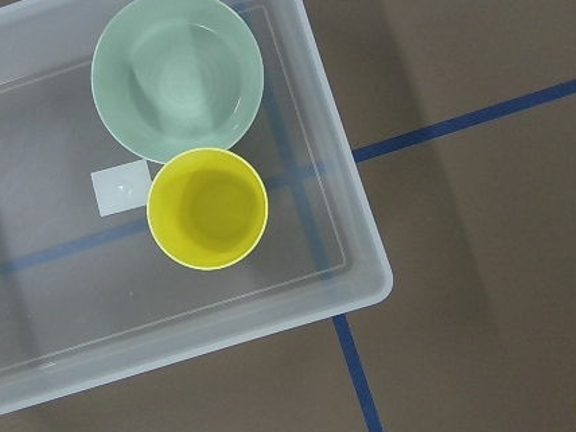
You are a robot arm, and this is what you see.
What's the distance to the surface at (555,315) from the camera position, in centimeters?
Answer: About 47.4cm
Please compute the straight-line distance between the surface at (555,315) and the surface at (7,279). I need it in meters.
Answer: About 0.410m
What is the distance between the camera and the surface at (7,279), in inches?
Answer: About 18.5in
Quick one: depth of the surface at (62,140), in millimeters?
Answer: About 474mm
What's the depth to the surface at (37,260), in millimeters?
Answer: About 471mm
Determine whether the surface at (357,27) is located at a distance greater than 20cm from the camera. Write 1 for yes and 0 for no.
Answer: 1
